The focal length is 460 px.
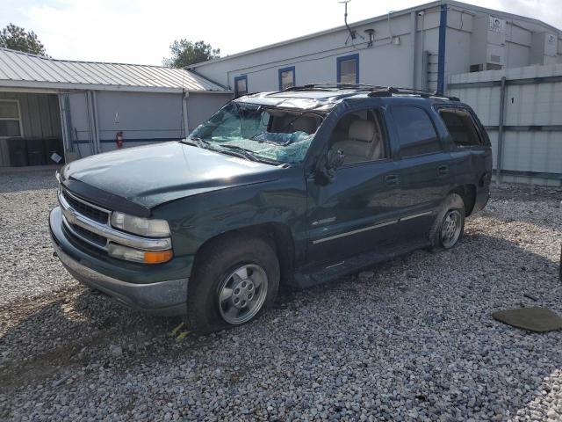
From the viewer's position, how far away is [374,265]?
17.2 ft

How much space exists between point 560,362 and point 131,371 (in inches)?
119

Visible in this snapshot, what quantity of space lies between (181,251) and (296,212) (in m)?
1.05

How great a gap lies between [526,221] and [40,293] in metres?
6.96

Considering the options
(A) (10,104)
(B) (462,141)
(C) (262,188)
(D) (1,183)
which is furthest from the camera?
(A) (10,104)

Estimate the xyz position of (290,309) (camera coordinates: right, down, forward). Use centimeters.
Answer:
(8, 88, 412)

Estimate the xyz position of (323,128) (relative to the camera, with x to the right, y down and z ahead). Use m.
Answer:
(0.38, -0.73, 4.09)

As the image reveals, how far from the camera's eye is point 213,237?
3.39 m

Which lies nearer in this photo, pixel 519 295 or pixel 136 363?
pixel 136 363

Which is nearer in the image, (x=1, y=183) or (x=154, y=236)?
(x=154, y=236)

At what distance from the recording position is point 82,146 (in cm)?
1622

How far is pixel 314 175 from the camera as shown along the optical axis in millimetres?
3883

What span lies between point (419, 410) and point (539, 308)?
2.09m

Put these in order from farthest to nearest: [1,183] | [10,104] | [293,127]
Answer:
[10,104]
[1,183]
[293,127]

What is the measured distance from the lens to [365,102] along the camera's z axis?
15.0ft

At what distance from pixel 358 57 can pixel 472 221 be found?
301 inches

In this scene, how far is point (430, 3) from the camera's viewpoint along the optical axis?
36.5 feet

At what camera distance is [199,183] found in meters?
3.33

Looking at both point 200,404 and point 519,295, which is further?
point 519,295

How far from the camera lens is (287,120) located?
176 inches

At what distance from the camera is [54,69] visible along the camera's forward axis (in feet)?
52.5

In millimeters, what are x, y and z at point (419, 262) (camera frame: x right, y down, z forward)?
(1627, 604, 5395)

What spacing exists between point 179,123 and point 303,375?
16654mm
